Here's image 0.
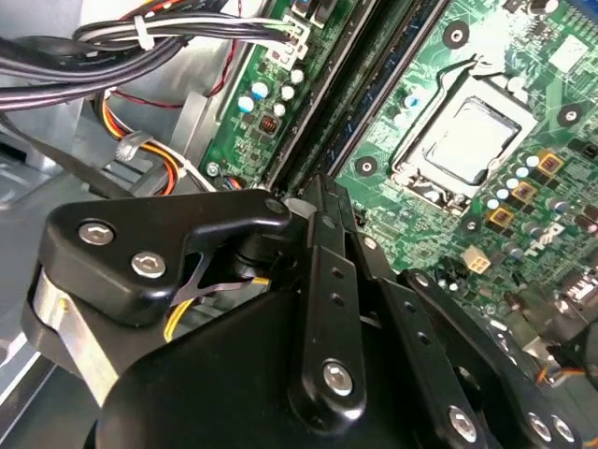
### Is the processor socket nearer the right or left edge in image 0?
right

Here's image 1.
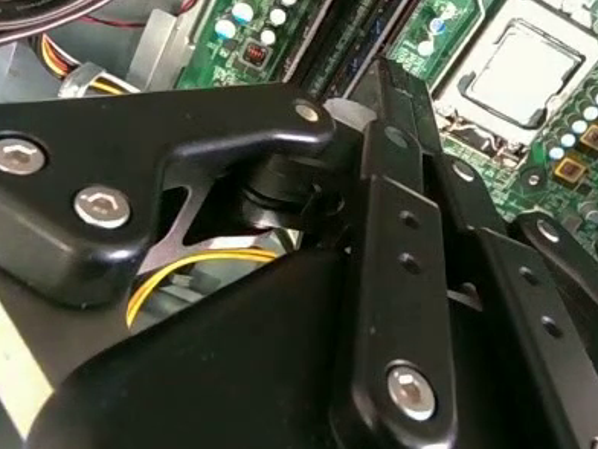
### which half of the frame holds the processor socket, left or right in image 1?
right

